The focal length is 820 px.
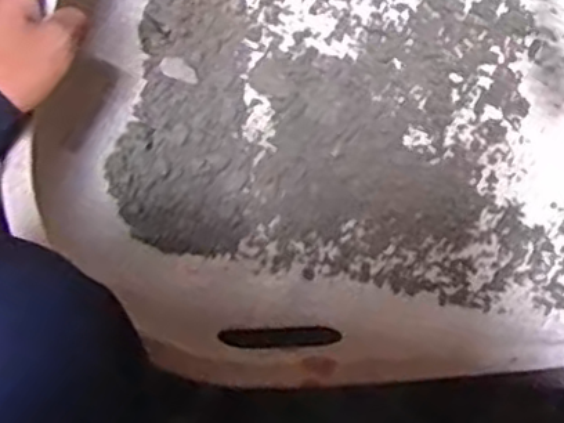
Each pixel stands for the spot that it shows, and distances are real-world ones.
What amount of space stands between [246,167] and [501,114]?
0.206 m

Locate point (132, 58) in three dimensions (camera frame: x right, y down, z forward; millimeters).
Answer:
(-112, -117, 638)

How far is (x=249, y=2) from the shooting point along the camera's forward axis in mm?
666

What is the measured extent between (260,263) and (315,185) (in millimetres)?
72

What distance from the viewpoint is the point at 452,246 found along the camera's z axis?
2.027ft

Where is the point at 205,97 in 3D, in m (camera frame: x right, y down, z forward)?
(-0.059, -0.090, 0.657)

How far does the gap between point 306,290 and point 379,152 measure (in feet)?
0.393

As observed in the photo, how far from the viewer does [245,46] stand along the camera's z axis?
665 millimetres

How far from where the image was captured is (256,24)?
26.24 inches

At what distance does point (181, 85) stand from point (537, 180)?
28.6 centimetres

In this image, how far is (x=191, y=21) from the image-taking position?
0.655m

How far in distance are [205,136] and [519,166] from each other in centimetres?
24.6

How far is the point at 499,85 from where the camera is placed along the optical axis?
64.2 centimetres

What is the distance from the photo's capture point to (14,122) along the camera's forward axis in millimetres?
513

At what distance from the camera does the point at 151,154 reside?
0.637 metres

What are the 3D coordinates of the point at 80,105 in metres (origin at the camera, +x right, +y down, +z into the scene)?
(-0.140, -0.077, 0.609)

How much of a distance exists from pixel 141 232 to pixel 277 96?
147mm

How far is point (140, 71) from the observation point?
0.643 m
